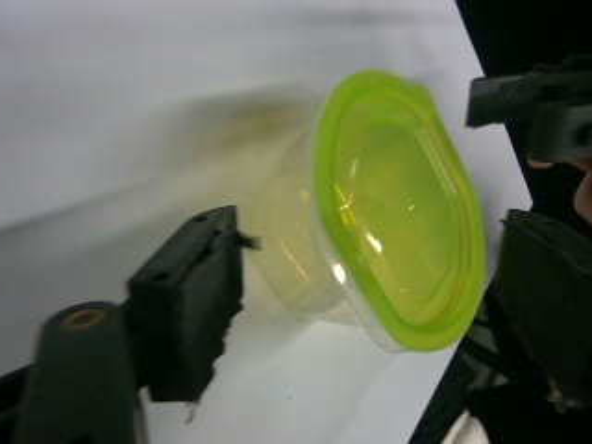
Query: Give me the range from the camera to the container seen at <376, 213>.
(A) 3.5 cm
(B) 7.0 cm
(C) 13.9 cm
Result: C
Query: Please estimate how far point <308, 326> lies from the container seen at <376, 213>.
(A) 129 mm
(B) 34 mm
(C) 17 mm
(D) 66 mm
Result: D
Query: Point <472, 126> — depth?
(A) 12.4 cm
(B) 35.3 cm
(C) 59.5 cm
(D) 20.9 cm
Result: D
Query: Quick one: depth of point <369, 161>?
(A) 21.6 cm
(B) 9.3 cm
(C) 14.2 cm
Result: C
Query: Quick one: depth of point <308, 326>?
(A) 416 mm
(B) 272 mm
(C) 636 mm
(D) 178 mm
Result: D
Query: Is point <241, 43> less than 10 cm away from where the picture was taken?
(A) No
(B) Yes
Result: A
